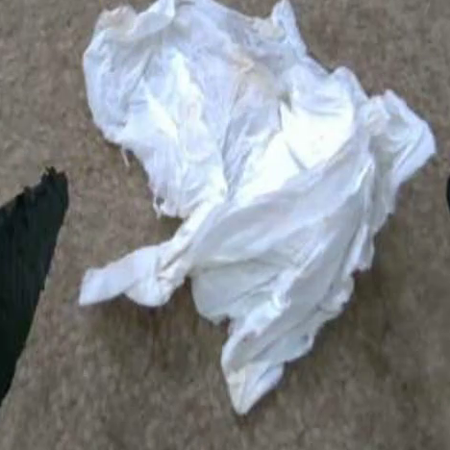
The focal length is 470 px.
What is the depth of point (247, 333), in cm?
13.2
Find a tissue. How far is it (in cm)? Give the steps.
Position in the image: (251, 170)
Edges: (85, 83), (356, 272)
Apparent span = √((356 − 85)² + (272 − 83)²) = 330 px
Physical span ≈ 10.4 cm
Distance = focal length × physical span / apparent span = 470 × 10.4 / 330 = 14.8 cm
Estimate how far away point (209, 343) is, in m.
0.140
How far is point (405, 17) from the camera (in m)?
0.221
